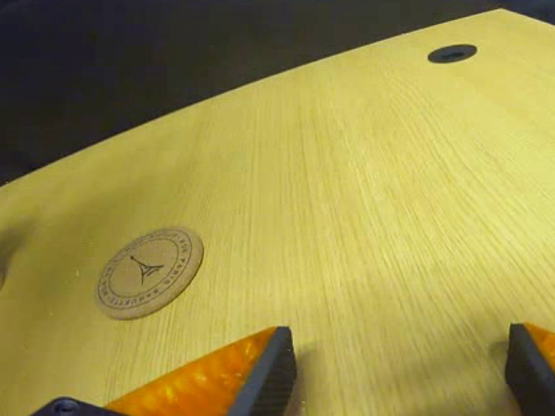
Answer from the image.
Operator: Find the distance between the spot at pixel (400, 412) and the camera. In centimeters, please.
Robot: Estimated at 13.5 centimeters.
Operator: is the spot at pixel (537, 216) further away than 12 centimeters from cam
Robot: yes
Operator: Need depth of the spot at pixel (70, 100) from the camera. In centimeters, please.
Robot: 53.5 centimeters from the camera.
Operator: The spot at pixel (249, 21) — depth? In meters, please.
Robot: I'd estimate 0.475 meters.
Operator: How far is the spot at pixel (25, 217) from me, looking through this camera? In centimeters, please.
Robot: It's about 46.4 centimeters away.
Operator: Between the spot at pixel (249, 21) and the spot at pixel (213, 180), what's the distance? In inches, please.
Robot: I'd say 10.4 inches.
